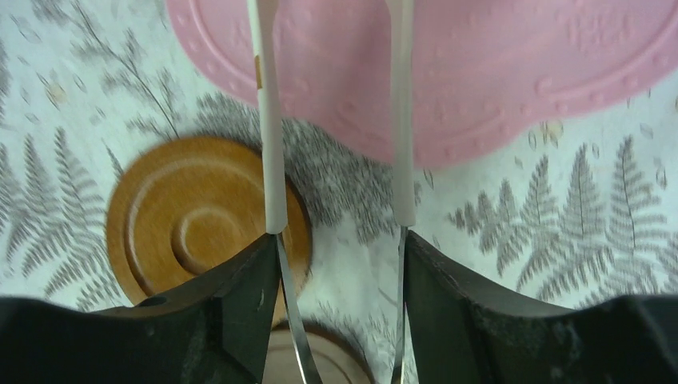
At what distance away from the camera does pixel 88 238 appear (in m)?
0.194

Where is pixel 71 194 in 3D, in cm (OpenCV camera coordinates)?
(-15.1, -0.1, 19.1)

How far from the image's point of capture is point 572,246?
0.549 feet

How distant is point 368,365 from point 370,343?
0.013 metres

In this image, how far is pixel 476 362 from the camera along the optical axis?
0.065m

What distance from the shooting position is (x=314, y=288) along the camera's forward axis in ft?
0.603

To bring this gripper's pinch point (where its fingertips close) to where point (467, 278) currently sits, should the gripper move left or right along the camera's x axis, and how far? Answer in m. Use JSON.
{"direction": "right", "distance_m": 0.034}

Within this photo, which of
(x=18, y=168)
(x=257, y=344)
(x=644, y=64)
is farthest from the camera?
(x=18, y=168)

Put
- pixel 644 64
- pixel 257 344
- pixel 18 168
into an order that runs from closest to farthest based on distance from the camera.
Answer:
pixel 257 344 → pixel 644 64 → pixel 18 168

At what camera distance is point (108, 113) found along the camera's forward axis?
181mm

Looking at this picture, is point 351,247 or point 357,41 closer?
point 357,41

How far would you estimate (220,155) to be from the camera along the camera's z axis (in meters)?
0.167

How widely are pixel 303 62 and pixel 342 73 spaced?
0.061 ft

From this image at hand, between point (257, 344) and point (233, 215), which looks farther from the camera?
point (233, 215)

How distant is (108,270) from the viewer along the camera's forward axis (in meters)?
0.195

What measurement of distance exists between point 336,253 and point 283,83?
87 millimetres

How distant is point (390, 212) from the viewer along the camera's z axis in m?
0.174

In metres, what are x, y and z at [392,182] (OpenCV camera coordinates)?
(0.025, -0.007, 0.171)

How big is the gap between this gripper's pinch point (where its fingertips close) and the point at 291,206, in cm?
3.3

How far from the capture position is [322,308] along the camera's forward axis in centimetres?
18.5

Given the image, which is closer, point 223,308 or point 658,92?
point 223,308

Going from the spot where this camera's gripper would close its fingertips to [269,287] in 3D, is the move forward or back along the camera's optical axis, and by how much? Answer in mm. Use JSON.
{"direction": "back", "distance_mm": 25}

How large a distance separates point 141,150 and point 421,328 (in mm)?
164

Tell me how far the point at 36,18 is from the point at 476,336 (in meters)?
0.246

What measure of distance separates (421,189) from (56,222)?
8.02 inches

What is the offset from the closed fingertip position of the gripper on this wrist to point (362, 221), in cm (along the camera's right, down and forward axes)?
(1.1, -0.5, 2.7)

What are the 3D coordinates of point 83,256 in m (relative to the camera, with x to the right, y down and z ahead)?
(-0.148, 0.035, 0.196)
